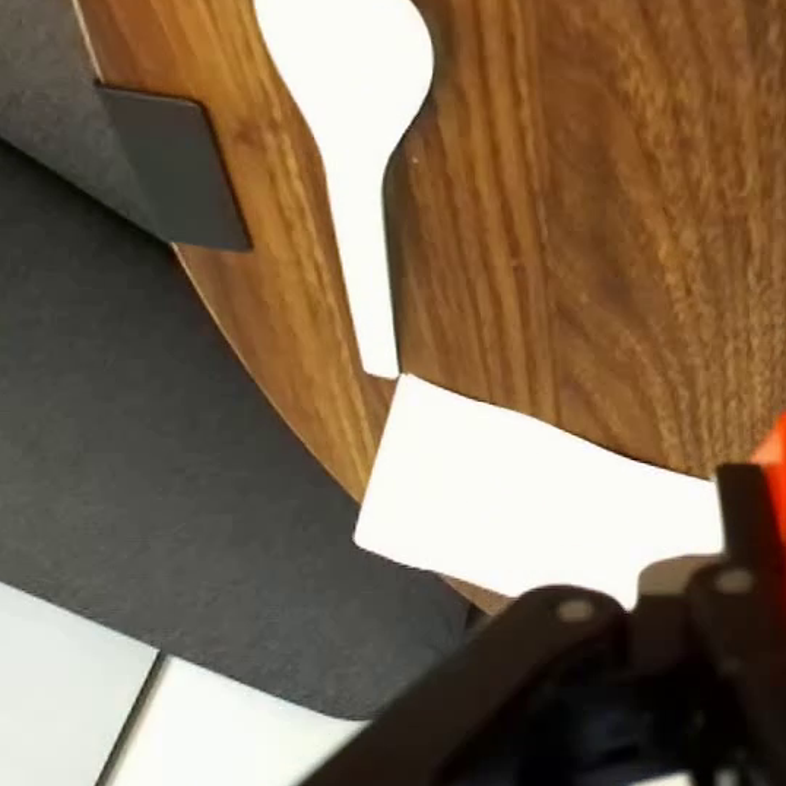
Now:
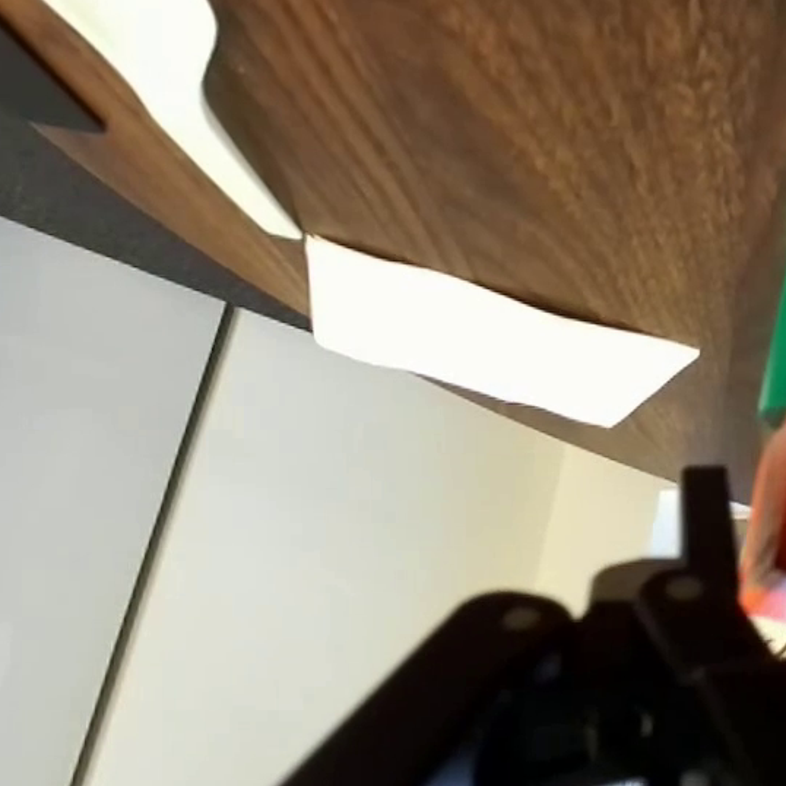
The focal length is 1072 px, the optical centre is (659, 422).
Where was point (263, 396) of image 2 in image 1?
[188, 747]
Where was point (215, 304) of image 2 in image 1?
[150, 646]
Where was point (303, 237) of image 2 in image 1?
[397, 376]
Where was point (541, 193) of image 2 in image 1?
[654, 291]
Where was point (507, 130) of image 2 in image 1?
[644, 212]
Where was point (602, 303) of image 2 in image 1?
[676, 441]
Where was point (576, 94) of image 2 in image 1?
[718, 162]
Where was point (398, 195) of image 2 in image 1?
[512, 309]
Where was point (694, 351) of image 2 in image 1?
hidden
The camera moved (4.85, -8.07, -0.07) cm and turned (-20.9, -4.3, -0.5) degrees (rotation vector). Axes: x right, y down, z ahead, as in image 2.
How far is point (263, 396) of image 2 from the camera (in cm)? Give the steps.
In image 1: (188, 747)
Lens distortion: small
Without the rotation = (188, 747) rotated by (20.9, 4.3, 0.5) degrees = (297, 339)
Parallax in y = 339 − 396 = -57 px
Pixels from centre = 339 − 422 = -83 px
Depth = (focal length × move down − pixels from centre × move ahead) / parallax = (1072 × (-8.07) − (-83) × (-0.07)) / (-57) = (-8651.04 − 5.81) / (-57) = -8656.85 / (-57) = 151.9 cm
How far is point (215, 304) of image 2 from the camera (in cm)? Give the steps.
In image 1: (150, 646)
Lens distortion: small
Without the rotation = (150, 646) rotated by (20.9, 4.3, 0.5) degrees = (249, 245)
Parallax in y = 245 − 304 = -59 px
Pixels from centre = 245 − 422 = -177 px
Depth = (focal length × move down − pixels from centre × move ahead) / parallax = (1072 × (-8.07) − (-177) × (-0.07)) / (-59) = (-8651.04 − 12.39) / (-59) = -8663.43 / (-59) = 146.8 cm
